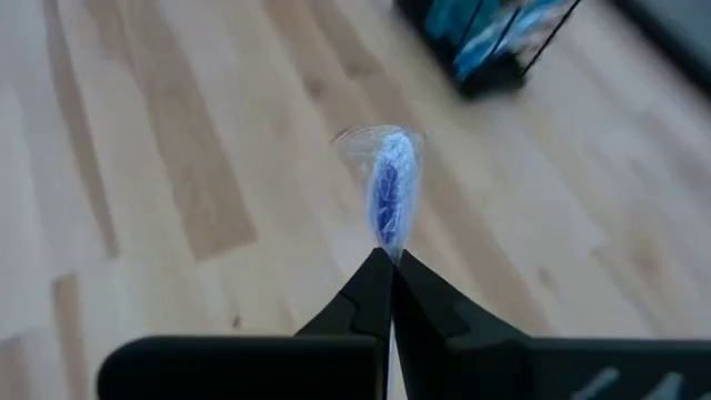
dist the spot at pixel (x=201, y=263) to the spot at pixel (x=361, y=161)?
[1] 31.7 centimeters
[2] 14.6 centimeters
[2] 14.6 centimeters
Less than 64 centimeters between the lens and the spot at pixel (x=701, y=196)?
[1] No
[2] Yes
[2] Yes
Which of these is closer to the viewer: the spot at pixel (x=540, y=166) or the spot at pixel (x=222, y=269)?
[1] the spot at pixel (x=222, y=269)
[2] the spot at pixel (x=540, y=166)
[1] the spot at pixel (x=222, y=269)
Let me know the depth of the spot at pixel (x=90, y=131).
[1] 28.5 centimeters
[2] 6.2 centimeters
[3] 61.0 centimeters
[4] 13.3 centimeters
[1] 28.5 centimeters
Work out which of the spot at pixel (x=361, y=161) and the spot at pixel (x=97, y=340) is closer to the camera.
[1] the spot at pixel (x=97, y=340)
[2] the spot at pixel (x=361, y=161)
[1] the spot at pixel (x=97, y=340)
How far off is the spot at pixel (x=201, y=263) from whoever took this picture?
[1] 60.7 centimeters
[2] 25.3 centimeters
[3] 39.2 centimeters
[2] 25.3 centimeters
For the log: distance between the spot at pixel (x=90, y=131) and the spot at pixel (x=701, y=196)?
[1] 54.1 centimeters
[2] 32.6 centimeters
[1] 54.1 centimeters
